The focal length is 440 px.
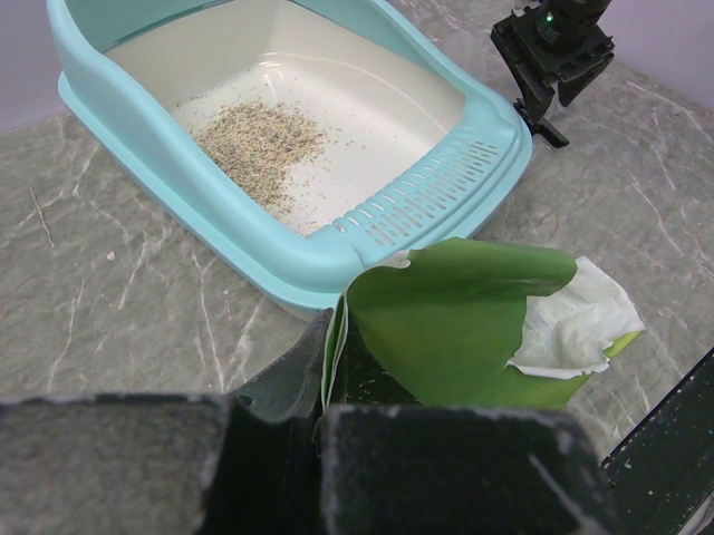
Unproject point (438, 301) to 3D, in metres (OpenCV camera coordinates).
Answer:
(0.029, 0.011, 0.155)

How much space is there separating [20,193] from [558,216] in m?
0.624

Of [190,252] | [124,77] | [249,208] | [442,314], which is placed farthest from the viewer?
[190,252]

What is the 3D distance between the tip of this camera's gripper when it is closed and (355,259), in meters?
0.170

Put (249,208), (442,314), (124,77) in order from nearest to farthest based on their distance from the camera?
(442,314) < (249,208) < (124,77)

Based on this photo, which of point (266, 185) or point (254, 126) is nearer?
point (266, 185)

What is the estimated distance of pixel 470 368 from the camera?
0.555 feet

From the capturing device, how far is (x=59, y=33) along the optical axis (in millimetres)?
396

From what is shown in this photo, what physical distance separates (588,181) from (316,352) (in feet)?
1.753

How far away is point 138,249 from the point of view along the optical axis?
0.463 meters

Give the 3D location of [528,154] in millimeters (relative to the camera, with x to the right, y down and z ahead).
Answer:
(166, -111, 418)

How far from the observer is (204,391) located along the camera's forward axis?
387mm

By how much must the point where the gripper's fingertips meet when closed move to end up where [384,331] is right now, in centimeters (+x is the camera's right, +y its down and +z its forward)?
(1.6, 0.3, 0.1)

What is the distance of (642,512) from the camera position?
0.331 m

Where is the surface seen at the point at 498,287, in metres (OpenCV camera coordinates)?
(0.051, 0.006, 0.157)

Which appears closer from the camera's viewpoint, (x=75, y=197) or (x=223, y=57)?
(x=75, y=197)

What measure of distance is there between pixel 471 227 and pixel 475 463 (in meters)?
0.349

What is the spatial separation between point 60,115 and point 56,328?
1.102 ft

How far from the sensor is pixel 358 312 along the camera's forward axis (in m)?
0.145

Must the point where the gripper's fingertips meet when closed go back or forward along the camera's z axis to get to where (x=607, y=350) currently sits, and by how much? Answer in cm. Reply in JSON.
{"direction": "forward", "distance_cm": 5.0}

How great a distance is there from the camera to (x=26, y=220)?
0.482 m

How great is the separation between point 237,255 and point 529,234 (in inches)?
12.53

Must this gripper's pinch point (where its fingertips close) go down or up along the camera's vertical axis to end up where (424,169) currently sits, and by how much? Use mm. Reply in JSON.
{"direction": "up", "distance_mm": 108}

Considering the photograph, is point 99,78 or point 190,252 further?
point 190,252

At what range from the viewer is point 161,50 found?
1.797 ft

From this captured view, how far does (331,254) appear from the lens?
32.0cm

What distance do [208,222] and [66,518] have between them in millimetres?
354
